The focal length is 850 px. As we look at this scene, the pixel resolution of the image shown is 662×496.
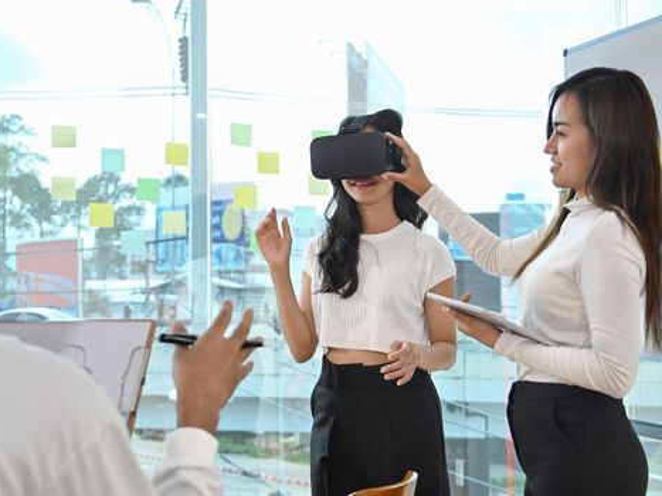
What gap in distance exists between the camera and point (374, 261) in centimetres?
237

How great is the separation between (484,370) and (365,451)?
156 centimetres

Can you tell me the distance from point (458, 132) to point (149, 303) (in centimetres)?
151

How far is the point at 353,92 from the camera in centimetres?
370

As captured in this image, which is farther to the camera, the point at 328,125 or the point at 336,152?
the point at 328,125

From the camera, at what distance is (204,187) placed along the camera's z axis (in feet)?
11.7

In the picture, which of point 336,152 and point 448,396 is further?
point 448,396

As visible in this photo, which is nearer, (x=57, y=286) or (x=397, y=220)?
(x=397, y=220)

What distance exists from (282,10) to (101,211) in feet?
3.75

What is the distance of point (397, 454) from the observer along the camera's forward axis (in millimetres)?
2212

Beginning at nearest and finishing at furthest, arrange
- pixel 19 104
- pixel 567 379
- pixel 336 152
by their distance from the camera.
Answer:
pixel 567 379, pixel 336 152, pixel 19 104

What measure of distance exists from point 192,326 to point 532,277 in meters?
2.05

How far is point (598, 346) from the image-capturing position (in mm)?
1650

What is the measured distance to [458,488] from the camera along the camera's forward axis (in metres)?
3.63

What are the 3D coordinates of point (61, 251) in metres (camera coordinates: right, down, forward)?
(-1.12, 0.01, 3.54)

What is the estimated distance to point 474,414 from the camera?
3.67 metres

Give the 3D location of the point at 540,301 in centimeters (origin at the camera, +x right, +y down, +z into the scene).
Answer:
(44, 11, 179)

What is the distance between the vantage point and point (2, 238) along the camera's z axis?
11.5ft

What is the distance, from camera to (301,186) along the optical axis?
363cm

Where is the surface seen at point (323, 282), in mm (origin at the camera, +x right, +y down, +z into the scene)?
(-20, 96, 2373)

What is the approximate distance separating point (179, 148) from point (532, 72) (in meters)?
1.53

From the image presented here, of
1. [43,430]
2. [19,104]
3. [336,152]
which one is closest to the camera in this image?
[43,430]

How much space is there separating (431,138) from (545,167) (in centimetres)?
50
